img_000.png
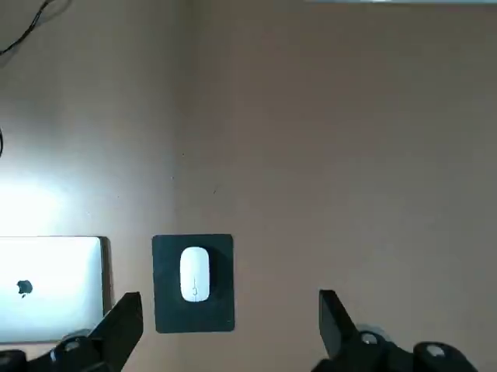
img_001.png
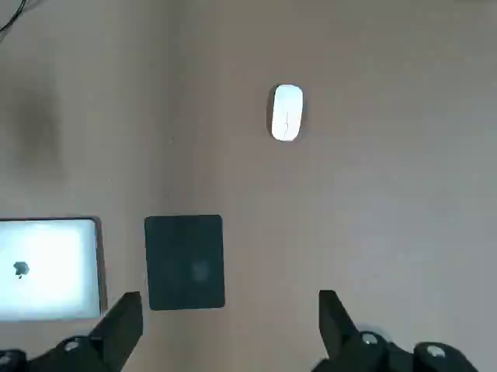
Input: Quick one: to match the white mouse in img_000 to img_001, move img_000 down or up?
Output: Up.
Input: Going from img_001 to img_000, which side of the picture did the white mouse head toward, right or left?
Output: Left.
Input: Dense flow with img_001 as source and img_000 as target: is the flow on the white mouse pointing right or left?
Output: Left.
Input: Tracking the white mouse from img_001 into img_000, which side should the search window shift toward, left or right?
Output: Left.
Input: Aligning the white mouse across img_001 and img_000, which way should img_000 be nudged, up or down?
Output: Up.
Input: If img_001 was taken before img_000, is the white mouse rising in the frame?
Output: No.
